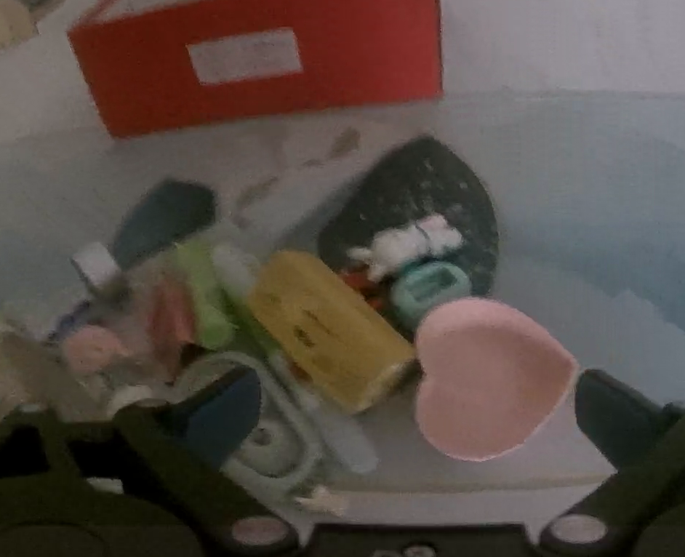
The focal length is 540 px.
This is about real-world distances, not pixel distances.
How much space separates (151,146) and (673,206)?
373 millimetres

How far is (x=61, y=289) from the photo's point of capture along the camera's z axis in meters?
0.32

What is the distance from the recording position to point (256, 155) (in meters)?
0.36

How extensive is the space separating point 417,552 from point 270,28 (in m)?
0.34

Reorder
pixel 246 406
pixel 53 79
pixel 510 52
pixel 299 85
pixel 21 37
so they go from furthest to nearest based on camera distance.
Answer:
pixel 21 37 > pixel 53 79 > pixel 510 52 > pixel 299 85 > pixel 246 406

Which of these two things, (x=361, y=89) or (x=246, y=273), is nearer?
(x=246, y=273)

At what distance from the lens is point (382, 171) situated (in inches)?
13.03

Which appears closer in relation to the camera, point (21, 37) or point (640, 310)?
point (640, 310)

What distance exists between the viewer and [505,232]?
0.28m

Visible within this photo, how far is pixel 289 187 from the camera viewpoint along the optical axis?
0.34 m

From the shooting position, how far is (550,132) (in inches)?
13.02

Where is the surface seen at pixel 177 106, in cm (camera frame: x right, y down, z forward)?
(-12.9, -12.9, 38.8)

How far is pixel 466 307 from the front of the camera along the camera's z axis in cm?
23.1

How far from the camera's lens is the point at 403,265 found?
262 mm

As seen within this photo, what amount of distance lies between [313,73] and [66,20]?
68.2cm

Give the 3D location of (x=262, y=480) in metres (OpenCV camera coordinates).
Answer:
(-0.033, 0.079, 0.202)

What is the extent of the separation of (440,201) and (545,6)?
0.30m

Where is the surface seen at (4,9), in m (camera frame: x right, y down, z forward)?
(-0.564, -0.410, 0.667)

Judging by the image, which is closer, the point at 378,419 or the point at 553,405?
the point at 553,405

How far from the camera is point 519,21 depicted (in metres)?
0.44

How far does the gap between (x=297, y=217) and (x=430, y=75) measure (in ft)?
0.46

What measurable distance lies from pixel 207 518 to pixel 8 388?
21.4 cm

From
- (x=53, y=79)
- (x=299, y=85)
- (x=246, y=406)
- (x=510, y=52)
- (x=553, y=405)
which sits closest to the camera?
(x=246, y=406)
